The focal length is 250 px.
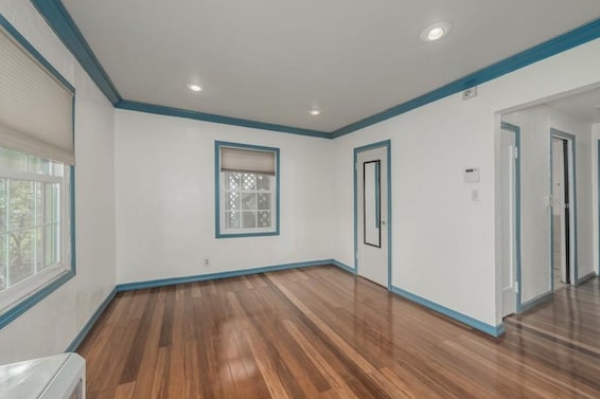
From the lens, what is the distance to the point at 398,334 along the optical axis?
7.77 feet

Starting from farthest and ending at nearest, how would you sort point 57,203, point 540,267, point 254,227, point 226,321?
point 254,227 → point 540,267 → point 226,321 → point 57,203

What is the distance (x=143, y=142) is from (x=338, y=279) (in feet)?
11.9

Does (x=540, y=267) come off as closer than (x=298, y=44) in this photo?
No

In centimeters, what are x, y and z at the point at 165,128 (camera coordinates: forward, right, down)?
(363, -199, -105)

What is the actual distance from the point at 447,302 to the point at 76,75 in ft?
14.4

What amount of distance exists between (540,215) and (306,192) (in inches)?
131

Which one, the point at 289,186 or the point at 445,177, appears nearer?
the point at 445,177

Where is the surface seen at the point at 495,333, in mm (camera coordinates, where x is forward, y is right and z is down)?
(2349, 1875, 1296)

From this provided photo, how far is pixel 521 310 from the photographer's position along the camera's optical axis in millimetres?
2846

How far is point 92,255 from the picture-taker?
99.3 inches

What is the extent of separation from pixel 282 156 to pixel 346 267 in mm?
2369

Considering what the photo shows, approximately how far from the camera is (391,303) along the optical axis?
3112 millimetres

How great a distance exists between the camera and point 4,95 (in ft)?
4.39

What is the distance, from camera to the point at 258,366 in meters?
1.88

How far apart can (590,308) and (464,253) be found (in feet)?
5.90

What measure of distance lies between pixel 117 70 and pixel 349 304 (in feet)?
12.1

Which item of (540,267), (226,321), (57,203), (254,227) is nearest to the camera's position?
(57,203)

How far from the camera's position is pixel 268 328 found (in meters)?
2.45

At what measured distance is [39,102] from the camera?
165 cm

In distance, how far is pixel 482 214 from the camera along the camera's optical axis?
2514 mm

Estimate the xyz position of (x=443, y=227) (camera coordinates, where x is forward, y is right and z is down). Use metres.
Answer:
(2.88, 1.68, 0.33)

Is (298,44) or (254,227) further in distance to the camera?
(254,227)
